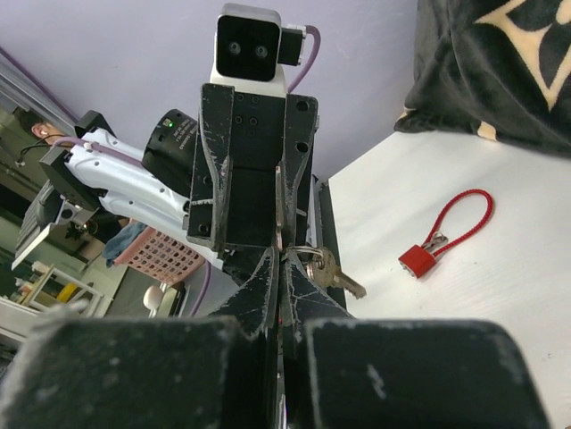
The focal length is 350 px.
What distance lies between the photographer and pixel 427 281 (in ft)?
1.368

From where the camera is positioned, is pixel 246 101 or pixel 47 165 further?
pixel 47 165

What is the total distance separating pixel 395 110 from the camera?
2.265ft

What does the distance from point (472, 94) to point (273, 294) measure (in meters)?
0.417

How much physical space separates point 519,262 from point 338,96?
1.469 ft

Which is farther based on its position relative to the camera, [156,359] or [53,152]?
[53,152]

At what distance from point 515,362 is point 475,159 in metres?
0.517

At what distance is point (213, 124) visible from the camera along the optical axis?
0.203 metres

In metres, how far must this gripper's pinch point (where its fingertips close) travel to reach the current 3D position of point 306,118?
0.104

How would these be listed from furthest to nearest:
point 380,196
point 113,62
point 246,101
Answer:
point 113,62 → point 380,196 → point 246,101

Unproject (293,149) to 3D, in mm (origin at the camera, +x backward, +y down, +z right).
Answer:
(-202, -38, 4)

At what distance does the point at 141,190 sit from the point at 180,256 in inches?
19.59

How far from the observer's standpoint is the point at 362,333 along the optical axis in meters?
0.034

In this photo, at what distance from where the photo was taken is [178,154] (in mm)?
291

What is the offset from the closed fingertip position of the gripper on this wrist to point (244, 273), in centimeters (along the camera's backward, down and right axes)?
(-35.0, 6.7, -5.7)

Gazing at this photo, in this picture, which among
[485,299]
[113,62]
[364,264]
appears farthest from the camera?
[113,62]

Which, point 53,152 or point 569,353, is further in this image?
point 53,152

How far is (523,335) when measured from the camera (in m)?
0.313

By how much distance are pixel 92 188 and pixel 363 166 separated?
46.2cm

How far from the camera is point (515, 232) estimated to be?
0.376 meters

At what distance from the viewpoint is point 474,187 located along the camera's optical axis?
17.82 inches

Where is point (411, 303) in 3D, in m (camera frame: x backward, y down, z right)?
(-0.414, 0.105, 0.151)

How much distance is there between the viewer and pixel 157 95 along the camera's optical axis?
0.682m

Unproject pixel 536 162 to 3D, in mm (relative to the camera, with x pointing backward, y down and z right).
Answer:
(-410, -63, 299)

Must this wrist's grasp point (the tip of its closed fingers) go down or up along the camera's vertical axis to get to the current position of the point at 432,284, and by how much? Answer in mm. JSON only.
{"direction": "down", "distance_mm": 65}

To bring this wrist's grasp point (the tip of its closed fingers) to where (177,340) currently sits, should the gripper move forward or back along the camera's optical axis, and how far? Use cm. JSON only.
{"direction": "back", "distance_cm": 11.6}

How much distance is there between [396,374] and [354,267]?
1.645 feet
